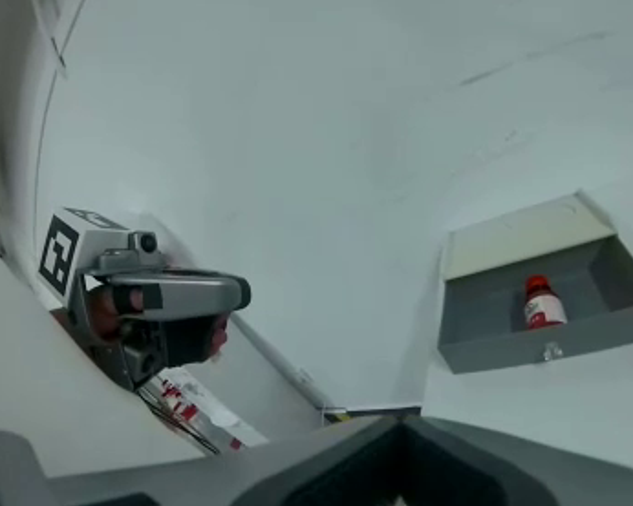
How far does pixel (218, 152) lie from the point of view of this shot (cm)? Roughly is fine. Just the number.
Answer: 69
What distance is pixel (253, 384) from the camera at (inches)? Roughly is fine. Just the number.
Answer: 37
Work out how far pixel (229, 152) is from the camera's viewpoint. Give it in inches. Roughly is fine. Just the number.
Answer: 27
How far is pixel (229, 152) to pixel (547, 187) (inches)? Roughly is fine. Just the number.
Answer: 27
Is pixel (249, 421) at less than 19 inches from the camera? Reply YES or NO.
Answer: NO
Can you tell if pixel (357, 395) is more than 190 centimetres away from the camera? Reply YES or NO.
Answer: NO
